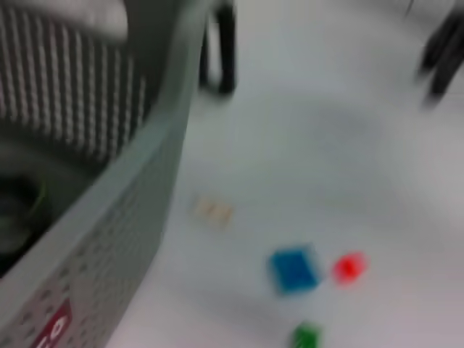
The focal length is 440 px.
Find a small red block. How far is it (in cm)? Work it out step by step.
Pixel: (348, 267)
Edges: (345, 255), (354, 280)
Span in the image = sqrt((354 - 345)^2 + (280 - 255)^2) = 27 px
Actual span ≈ 2.4 cm
Distance from the camera = focal length * actual span / span in the image = 440 * 2.4 / 27 = 39.1 cm
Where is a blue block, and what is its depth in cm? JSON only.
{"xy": [293, 270], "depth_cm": 35.3}
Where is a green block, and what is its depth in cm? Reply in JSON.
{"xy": [306, 337], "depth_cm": 31.4}
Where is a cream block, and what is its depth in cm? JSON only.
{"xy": [214, 210], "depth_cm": 38.5}
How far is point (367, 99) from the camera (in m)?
0.59
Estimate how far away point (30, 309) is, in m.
0.15
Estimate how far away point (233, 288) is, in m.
0.34
